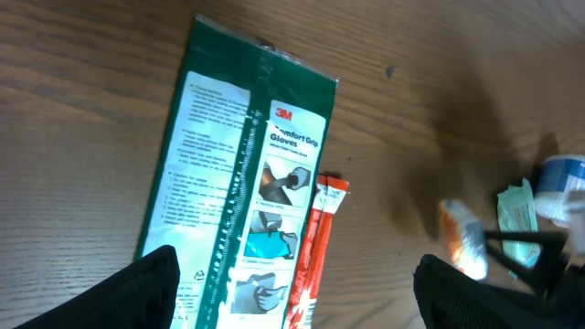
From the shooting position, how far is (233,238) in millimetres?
238

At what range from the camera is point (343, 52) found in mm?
302

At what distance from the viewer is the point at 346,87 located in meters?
0.305

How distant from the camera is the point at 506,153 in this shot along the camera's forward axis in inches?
17.53

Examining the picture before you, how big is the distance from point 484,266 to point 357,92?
225 millimetres

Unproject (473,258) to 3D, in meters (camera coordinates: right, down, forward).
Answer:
(0.183, 0.096, 0.303)

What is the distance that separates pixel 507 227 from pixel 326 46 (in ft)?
1.235

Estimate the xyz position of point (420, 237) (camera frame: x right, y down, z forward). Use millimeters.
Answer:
(155, 89, 365)

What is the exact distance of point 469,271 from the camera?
0.304m

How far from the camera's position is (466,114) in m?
0.397

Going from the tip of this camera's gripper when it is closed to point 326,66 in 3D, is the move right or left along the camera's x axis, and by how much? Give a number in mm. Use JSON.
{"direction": "right", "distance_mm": 32}

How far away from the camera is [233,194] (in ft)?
0.780

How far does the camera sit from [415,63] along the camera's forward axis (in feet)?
1.150

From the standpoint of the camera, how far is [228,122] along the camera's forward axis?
0.236 meters

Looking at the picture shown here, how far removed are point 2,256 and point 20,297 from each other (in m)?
0.030

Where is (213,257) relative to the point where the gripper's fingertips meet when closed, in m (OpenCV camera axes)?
(-0.063, 0.039, 0.137)

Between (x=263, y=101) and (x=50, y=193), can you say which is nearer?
(x=50, y=193)

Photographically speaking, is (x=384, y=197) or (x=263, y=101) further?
(x=384, y=197)

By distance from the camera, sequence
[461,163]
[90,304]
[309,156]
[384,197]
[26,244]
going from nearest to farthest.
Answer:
[90,304] < [26,244] < [309,156] < [384,197] < [461,163]

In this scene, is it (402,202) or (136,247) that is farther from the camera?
(402,202)

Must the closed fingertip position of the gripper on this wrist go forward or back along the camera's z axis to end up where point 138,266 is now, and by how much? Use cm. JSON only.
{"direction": "back", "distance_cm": 1.8}

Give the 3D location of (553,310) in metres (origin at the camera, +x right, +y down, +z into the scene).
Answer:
(0.181, 0.102, 0.207)

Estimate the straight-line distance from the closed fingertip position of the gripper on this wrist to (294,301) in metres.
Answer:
0.202

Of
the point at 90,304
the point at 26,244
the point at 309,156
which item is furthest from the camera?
the point at 309,156

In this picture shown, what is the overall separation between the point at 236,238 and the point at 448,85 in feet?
1.062

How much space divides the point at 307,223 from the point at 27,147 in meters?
0.217

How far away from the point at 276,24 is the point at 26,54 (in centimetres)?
18.3
